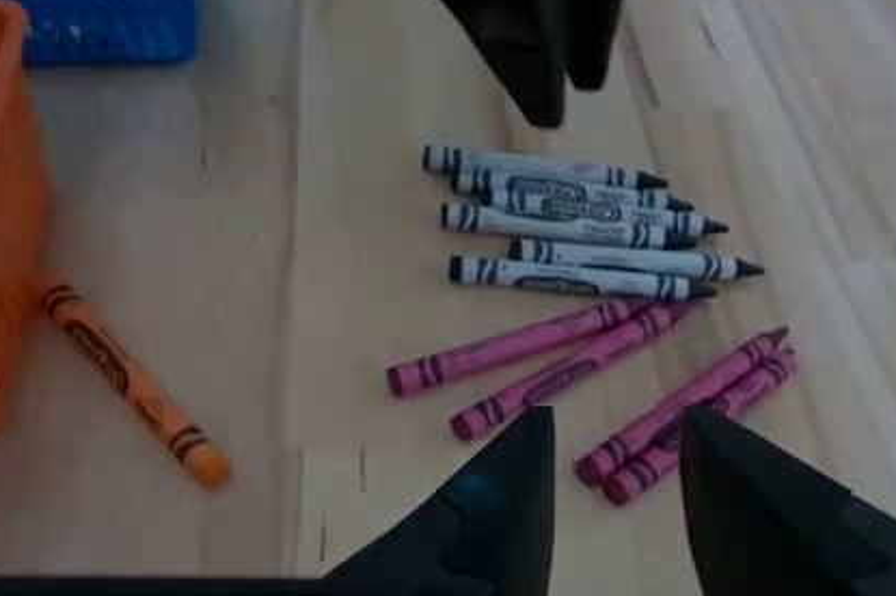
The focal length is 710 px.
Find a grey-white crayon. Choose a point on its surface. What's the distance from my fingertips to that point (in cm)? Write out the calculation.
Where the fingertips would meet: at (615, 433), depth ~ 10.9 cm
Grey-white crayon: at (480, 271), depth ~ 22.9 cm
Forward = object depth - fingertip depth = 22.9 - 10.9 = 12.0 cm
Right of the fingertips ~ -3.2 cm
Down from the fingertips ~ -3.2 cm
Straight-line distance = sqrt(forward**2 + right**2 + down**2) = sqrt(12.0**2 + (-3.2)**2 + (-3.2)**2) = 12.8 cm
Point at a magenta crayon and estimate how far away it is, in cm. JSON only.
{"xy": [614, 344], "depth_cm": 22.4}
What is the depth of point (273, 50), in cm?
27.7
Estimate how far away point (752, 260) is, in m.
0.262
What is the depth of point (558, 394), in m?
0.217
